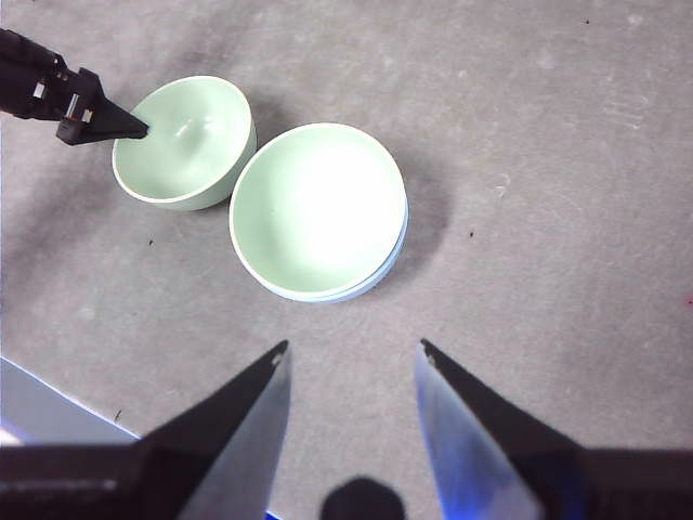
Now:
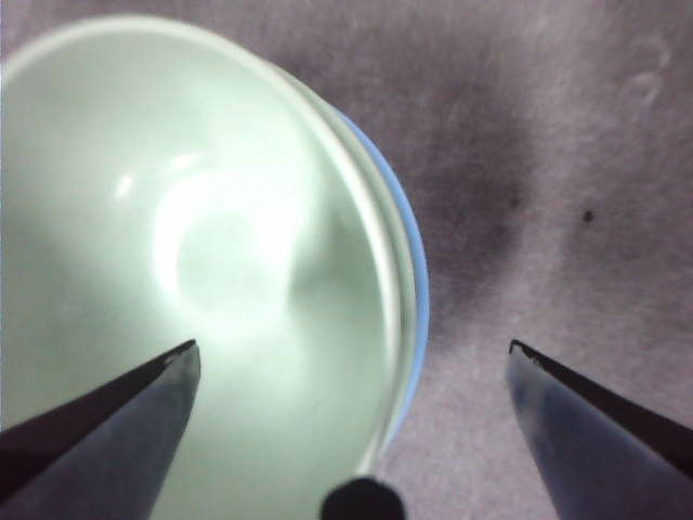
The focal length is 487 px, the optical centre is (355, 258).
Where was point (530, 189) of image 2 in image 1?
[451, 220]
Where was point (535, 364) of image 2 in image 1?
on the gripper
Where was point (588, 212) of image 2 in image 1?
[472, 232]
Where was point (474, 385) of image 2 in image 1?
[413, 297]
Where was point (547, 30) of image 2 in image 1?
[467, 165]
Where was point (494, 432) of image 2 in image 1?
[418, 318]
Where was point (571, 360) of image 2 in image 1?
[456, 289]
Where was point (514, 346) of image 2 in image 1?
on the gripper
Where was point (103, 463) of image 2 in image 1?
on the gripper
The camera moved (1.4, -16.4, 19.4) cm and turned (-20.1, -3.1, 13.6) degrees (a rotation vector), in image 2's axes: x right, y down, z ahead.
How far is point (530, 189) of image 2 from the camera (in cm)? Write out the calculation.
Same point in image 1: (451, 220)
Lens distortion: small
Without the rotation = (451, 220) rotated by (20.1, 3.1, -13.6) degrees = (455, 7)
Shift in y = 7 - 189 = -182 px
Pixels from centre = 7 - 258 = -251 px
Depth = (focal length · move down - pixels from centre · move ahead) / shift = (487 · (-16.4) - (-251) · 19.4) / (-182) = (-7986.8 - (-4869.4)) / (-182) = -3117.4 / (-182) = 17.1 cm
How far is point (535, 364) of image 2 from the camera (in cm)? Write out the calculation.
Same point in image 1: it moves with the camera, so can't triangulate
Estimated depth ≈ 11.6 cm
